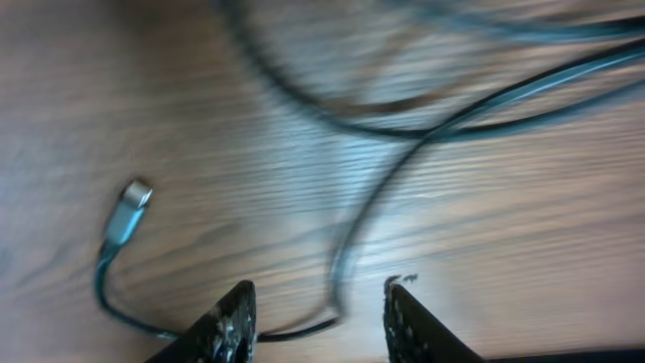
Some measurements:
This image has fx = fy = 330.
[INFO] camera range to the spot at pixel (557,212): 14.2 centimetres.
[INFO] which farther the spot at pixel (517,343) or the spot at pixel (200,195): The spot at pixel (517,343).
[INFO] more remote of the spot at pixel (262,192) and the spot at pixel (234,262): The spot at pixel (234,262).
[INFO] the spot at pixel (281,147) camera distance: 11.5 centimetres.
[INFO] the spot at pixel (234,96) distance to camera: 10.1 centimetres.
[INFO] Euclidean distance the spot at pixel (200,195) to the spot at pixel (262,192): 2.5 centimetres.
